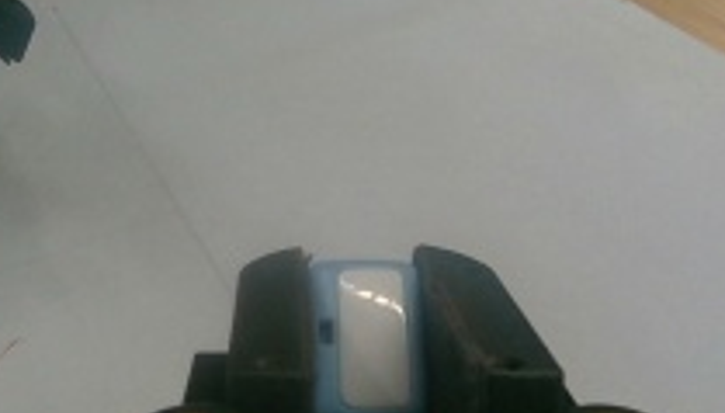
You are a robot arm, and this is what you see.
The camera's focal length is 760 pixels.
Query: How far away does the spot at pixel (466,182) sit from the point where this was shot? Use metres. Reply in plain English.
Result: The spot at pixel (466,182) lies at roughly 0.33m from the camera.
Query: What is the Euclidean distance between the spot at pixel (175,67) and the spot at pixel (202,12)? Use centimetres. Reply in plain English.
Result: Between the spot at pixel (175,67) and the spot at pixel (202,12), the distance is 6cm.
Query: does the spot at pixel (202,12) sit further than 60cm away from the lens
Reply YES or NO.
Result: NO
